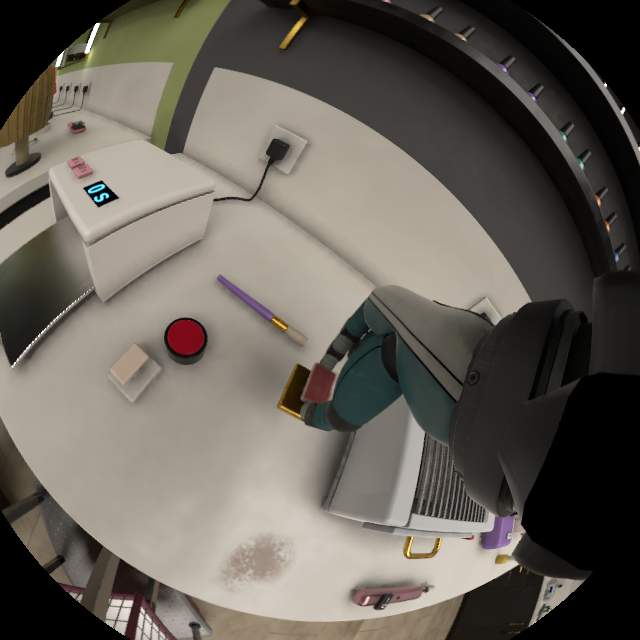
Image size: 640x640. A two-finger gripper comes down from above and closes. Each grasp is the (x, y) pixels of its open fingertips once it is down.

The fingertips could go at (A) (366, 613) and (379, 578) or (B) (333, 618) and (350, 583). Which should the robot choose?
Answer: A

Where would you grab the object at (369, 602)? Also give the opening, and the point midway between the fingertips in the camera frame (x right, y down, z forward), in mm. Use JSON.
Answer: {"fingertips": [[364, 615], [385, 575]], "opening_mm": 71, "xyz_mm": [69, 347, 115]}

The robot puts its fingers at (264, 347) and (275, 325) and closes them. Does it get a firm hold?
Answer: No

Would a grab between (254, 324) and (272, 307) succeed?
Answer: Yes

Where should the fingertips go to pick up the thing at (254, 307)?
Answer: [[252, 319], [266, 303]]

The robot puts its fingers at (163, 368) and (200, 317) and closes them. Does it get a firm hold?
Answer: Yes

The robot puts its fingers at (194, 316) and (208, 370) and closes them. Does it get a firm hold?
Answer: Yes

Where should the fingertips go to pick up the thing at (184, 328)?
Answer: [[155, 342], [216, 345]]

